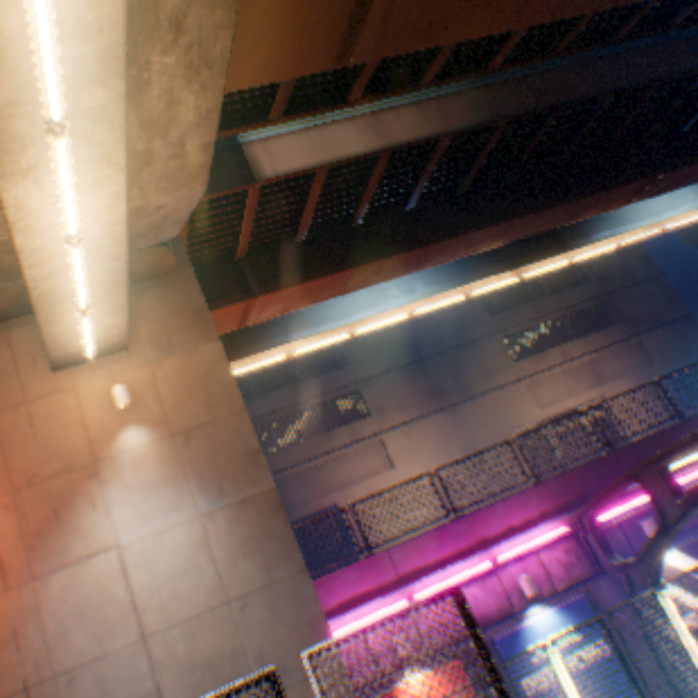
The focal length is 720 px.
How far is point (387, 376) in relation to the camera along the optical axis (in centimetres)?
4290

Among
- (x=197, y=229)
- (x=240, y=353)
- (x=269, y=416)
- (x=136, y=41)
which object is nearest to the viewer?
(x=136, y=41)

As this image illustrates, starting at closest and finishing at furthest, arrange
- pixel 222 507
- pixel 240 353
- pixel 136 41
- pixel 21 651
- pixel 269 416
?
pixel 136 41, pixel 21 651, pixel 222 507, pixel 240 353, pixel 269 416

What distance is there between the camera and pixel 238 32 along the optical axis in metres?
8.83

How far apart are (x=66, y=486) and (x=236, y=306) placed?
727 centimetres

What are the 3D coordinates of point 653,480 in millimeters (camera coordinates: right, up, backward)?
(6015, -2481, -16435)

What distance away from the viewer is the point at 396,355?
143 ft

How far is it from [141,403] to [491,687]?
9829 millimetres

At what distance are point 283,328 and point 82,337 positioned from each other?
12618 mm

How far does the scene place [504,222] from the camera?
2194cm

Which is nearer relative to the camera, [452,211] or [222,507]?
[222,507]

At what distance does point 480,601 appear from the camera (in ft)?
61.6

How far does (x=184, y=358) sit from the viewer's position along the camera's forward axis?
14.3m

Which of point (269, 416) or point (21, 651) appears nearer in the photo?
point (21, 651)

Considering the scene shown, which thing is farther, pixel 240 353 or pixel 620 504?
pixel 240 353

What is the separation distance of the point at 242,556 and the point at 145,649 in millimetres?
2161

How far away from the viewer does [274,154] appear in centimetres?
1648

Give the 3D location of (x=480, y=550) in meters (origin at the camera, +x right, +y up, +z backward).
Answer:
(2.98, -4.69, -19.23)

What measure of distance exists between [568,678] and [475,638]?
10.3 m

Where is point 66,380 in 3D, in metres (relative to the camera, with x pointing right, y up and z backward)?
(-5.44, -0.60, -13.47)

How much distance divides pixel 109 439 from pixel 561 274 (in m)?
40.9

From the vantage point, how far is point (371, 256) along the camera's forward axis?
799 inches

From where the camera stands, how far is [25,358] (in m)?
13.4
